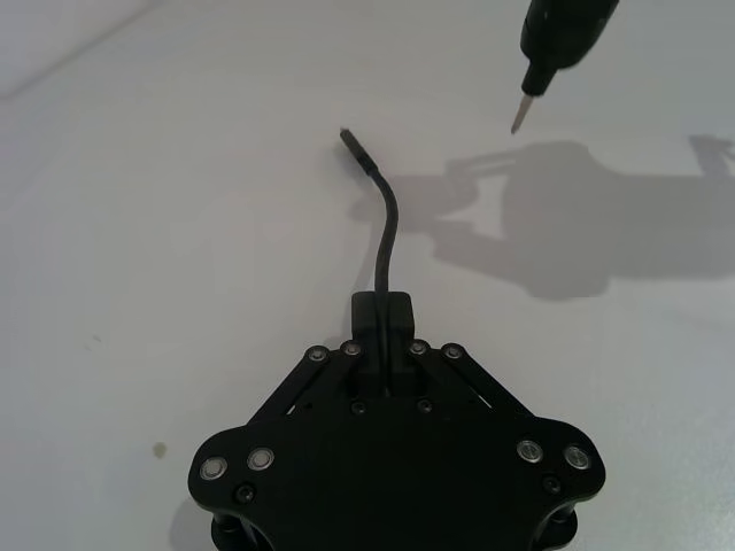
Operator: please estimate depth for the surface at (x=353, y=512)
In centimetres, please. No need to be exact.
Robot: The depth is 9 centimetres.
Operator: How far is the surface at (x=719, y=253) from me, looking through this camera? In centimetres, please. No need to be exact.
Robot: The surface at (x=719, y=253) sits about 20 centimetres away.
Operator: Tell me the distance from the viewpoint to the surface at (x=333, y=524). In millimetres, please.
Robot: I'd say 86 millimetres.
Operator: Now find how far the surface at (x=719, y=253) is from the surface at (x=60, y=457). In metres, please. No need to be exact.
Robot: Just about 0.29 metres.
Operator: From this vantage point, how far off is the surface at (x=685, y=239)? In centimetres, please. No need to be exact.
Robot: It's 20 centimetres away.
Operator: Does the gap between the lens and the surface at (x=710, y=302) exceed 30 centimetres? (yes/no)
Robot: no
